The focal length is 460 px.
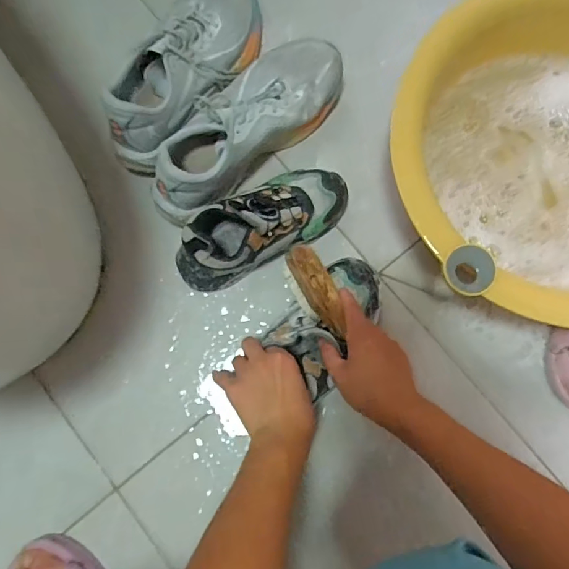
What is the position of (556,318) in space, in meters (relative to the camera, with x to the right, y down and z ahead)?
(0.251, 0.032, 0.421)

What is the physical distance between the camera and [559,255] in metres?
0.513

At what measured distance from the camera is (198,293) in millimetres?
566

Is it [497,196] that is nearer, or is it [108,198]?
[497,196]

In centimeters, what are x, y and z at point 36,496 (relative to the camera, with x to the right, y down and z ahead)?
(-28.3, 24.1, 51.9)

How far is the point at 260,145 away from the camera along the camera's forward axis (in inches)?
20.78

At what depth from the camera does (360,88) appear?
24.42 inches

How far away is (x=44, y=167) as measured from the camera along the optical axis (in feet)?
1.760

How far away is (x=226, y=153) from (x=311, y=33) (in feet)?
0.909

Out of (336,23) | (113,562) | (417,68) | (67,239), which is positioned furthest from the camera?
(336,23)

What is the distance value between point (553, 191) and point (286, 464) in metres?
0.428

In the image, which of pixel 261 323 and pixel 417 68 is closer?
pixel 417 68

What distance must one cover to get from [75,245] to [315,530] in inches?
17.26

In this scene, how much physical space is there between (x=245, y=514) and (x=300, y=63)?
0.489 metres

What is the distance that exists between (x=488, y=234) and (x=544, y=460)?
0.884 feet

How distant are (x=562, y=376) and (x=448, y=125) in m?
0.325

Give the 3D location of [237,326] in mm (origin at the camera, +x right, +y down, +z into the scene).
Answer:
(-58, 52, 567)

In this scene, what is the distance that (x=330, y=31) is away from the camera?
647mm

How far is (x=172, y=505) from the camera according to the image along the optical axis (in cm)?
51.4

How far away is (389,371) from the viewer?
1.340 ft

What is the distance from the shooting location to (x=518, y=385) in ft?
1.767

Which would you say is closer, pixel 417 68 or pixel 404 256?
pixel 417 68

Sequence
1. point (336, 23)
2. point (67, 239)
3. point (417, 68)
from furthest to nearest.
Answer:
point (336, 23)
point (67, 239)
point (417, 68)
